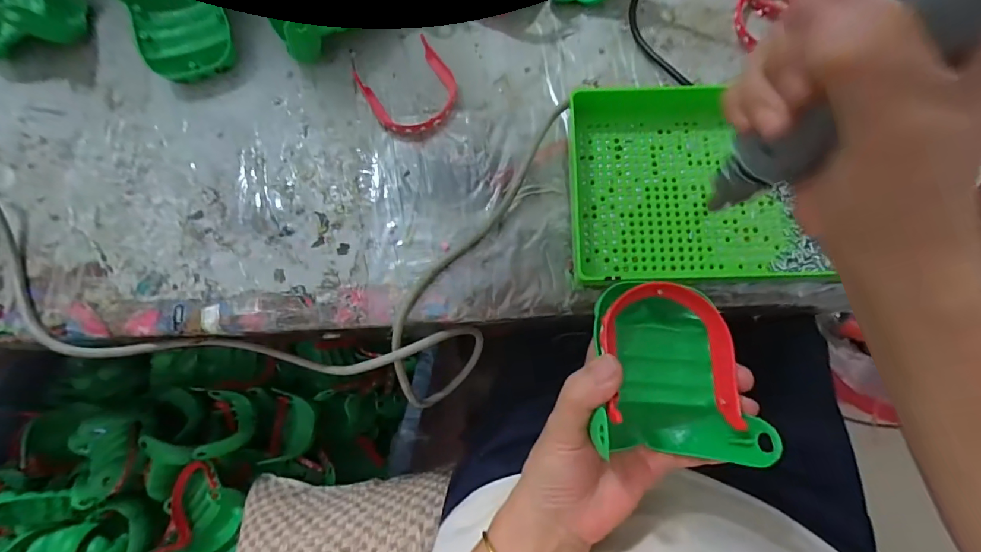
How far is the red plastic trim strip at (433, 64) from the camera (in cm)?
36.7
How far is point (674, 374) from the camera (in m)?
0.228
